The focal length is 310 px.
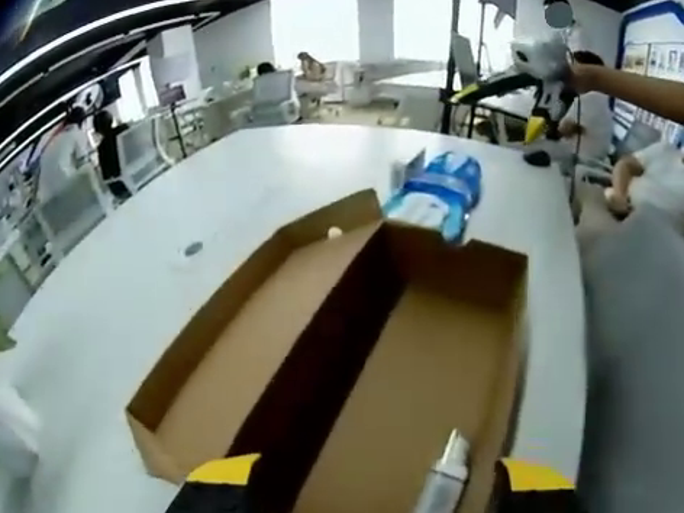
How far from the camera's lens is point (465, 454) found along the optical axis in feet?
0.613

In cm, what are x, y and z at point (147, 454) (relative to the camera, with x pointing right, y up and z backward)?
(-14.4, -12.5, -15.0)

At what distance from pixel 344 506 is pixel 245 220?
480 mm

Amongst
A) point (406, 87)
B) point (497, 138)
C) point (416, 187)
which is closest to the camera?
point (416, 187)

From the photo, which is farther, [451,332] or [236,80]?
[236,80]

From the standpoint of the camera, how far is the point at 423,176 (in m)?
0.513

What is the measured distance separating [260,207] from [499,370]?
49.2 cm

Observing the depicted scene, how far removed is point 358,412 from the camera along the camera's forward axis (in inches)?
9.82

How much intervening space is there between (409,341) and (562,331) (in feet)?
0.625

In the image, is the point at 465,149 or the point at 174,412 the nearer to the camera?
the point at 174,412

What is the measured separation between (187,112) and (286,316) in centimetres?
384.9

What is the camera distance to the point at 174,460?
176 mm

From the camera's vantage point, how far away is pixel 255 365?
8.58 inches

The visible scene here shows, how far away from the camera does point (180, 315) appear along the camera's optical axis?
0.383 m

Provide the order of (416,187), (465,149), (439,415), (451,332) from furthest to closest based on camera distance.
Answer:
(465,149), (416,187), (451,332), (439,415)

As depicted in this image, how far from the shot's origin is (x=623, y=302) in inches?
10.52

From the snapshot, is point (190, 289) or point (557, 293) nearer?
point (557, 293)

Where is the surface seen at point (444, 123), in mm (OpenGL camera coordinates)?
(364, 525, -1058)

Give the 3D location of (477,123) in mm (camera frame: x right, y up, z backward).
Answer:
(906, 994, -1902)

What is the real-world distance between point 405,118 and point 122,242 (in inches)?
89.20

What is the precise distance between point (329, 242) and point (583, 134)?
1.721 m

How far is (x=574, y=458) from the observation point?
173mm

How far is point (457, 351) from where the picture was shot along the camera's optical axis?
28.5 cm
